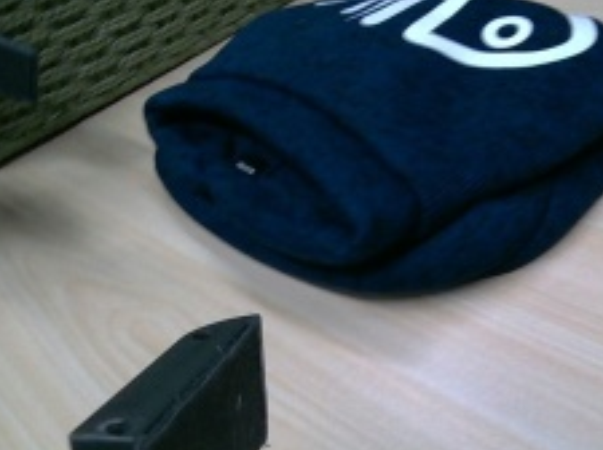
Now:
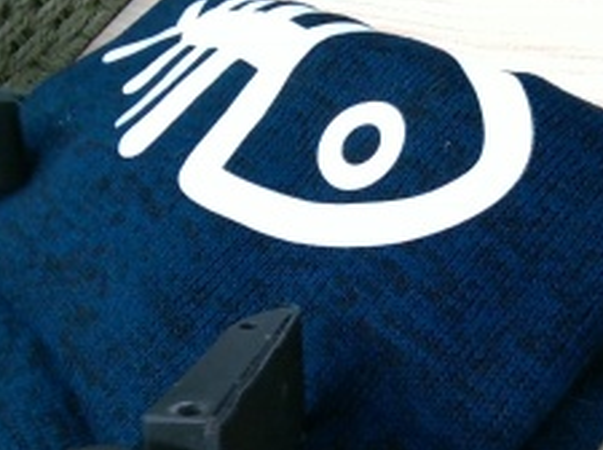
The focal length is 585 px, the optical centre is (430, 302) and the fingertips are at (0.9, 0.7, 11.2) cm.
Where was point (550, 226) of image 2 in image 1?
out of view
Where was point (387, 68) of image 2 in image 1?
[520, 5]
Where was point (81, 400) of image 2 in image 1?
[344, 115]
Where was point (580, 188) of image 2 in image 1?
out of view
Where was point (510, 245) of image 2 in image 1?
[586, 68]
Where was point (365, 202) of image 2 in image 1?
[510, 51]
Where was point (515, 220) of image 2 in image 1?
[588, 60]
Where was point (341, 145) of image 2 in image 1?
[496, 30]
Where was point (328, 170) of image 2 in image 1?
[489, 39]
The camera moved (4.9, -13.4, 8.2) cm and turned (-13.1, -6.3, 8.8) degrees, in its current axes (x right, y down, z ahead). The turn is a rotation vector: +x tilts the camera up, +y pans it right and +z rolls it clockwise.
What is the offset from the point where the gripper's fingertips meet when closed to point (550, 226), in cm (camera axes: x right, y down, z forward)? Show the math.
Same point in image 1: out of view, so can't triangulate
Estimated depth ≈ 10.4 cm
Right of the camera = (x − centre x) × depth ÷ focal length = (550 − 430) × 10.4 ÷ 585 = 2.1 cm
Down from the camera = (y − centre y) × depth ÷ focal length = (226 − 302) × 10.4 ÷ 585 = -1.4 cm
Offset = (right, down, depth) − fingertips = (2.1, -1.4, 10.4) − (0.9, 0.7, 11.2) = (1.2, -2.1, -0.8) cm
Would closing now pinch that exact spot? no
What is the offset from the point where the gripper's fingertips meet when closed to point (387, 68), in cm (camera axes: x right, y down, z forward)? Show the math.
Same point in image 1: (520, 5)
Lens distortion: small
With the camera's turn undone = (520, 5) rotated by (13.1, 6.3, -8.8) degrees = (541, -217)
Shift in y = -217 − 68 = -285 px
Pixels from centre = -217 − 302 = -519 px
Depth = (focal length × move down − pixels from centre × move ahead) ÷ shift = (585 × (-13.4) − (-519) × 8.2) ÷ (-285) = (-7839 − (-4255.8)) ÷ (-285) = -3583.2 ÷ (-285) = 12.6 cm
Right of the camera = (x − centre x) × depth ÷ focal length = (387 − 430) × 12.6 ÷ 585 = -0.9 cm
Down from the camera = (y − centre y) × depth ÷ focal length = (68 − 302) × 12.6 ÷ 585 = -5.0 cm
Offset = (right, down, depth) − fingertips = (-0.9, -5.0, 12.6) − (0.9, 0.7, 11.2) = (-1.8, -5.7, 1.4) cm
Would closing now pinch that exact spot? no
